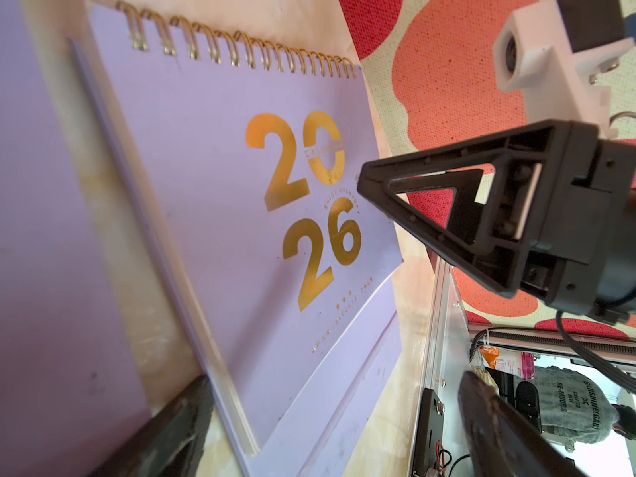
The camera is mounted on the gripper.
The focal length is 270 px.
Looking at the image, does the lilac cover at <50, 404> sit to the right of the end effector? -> no
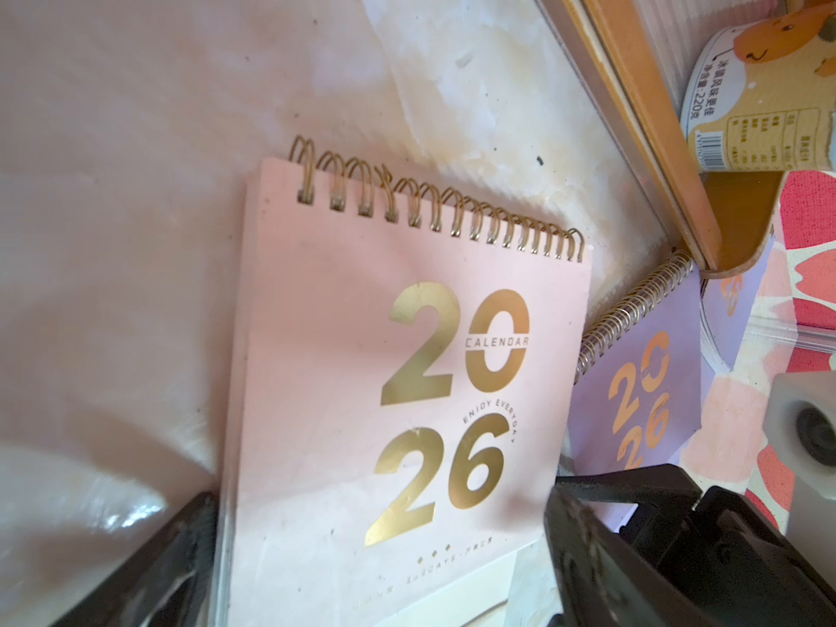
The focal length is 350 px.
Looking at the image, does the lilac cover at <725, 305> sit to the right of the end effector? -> yes
